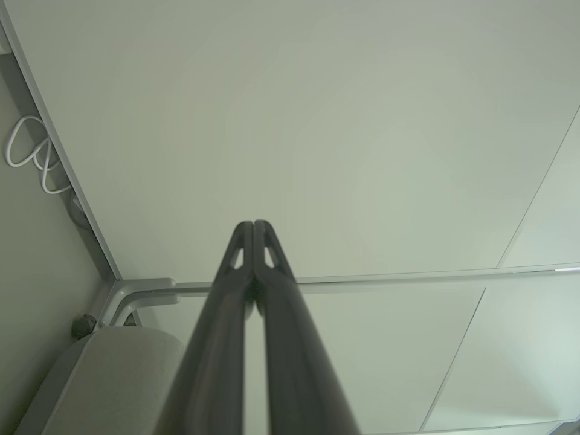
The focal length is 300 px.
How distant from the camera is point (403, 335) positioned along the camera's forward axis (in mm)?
1129

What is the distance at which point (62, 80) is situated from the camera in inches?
21.53

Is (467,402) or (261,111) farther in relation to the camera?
(467,402)

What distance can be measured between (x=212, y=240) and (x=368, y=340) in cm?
71.6

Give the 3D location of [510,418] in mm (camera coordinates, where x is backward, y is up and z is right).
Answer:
(-1579, -1043, 1138)

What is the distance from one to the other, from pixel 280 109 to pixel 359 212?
0.352 meters

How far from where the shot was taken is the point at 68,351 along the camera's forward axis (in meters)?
0.632

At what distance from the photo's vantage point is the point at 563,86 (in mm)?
655

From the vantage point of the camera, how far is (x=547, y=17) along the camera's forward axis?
576 mm

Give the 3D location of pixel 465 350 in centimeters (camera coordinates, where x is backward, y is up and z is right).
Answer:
(-118.1, -51.0, 67.0)

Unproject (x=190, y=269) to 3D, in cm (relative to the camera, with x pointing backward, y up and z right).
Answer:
(-88.6, -16.0, -30.7)

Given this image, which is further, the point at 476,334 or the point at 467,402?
the point at 467,402

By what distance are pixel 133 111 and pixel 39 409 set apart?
0.637 metres

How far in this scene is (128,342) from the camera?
0.651 meters

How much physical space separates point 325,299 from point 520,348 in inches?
32.72

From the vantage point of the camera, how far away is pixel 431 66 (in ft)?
2.006

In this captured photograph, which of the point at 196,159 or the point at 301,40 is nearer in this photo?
the point at 301,40

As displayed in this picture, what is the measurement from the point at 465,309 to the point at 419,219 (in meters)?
0.453

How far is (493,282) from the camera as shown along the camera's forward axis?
96.8cm

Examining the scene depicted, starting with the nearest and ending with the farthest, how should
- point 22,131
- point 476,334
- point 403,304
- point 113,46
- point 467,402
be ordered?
point 113,46 → point 22,131 → point 403,304 → point 476,334 → point 467,402

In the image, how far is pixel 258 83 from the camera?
59.8cm

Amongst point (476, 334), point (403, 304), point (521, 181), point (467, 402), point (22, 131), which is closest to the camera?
point (22, 131)

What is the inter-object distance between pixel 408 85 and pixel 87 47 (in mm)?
658
